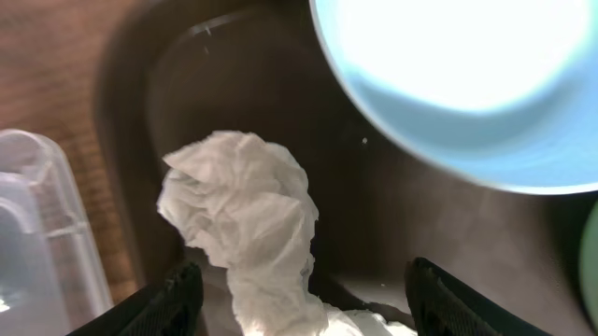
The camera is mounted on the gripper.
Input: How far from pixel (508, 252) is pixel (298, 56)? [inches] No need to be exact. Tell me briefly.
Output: Best guess: 5 inches.
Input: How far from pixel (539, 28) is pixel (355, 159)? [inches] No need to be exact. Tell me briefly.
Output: Best guess: 3 inches.
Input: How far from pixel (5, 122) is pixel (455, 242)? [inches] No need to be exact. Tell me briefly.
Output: Best guess: 8 inches.
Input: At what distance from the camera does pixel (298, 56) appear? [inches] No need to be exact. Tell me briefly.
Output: Roughly 5 inches.
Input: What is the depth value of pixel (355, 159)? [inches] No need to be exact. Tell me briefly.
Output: Roughly 5 inches from the viewpoint.
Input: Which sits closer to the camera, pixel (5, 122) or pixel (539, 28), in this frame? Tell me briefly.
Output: Pixel (539, 28) is closest.
